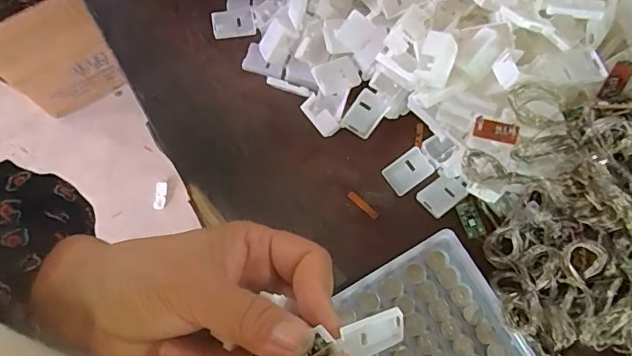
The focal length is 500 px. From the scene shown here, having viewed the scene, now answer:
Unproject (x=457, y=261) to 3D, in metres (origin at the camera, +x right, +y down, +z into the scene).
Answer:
(0.082, 0.049, 0.290)

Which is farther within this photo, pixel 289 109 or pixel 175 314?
pixel 289 109

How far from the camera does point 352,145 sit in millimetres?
315

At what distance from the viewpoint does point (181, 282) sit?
0.676 feet

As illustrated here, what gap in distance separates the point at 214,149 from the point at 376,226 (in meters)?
0.113

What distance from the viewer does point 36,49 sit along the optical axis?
0.871 m

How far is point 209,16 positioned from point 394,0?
0.402 feet

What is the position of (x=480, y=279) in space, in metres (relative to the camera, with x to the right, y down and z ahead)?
(0.095, 0.058, 0.284)

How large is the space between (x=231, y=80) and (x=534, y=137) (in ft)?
0.615

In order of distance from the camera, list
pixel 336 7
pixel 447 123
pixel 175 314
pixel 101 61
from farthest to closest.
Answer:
pixel 101 61 > pixel 336 7 > pixel 447 123 > pixel 175 314

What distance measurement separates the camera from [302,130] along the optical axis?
0.314m

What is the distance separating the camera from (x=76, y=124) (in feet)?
3.702

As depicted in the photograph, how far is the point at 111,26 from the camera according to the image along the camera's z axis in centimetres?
33.3

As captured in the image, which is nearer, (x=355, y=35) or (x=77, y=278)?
(x=77, y=278)

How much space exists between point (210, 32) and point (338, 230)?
6.10 inches

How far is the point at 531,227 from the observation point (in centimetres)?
28.2

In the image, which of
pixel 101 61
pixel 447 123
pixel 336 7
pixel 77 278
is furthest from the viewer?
pixel 101 61

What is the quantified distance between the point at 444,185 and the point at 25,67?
0.890 m

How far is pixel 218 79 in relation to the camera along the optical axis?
325 millimetres

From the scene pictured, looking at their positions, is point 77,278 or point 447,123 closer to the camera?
point 77,278

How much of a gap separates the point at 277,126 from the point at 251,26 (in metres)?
0.070

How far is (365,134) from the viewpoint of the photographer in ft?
1.010

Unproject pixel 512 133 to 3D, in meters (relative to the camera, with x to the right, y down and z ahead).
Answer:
(0.097, -0.022, 0.245)
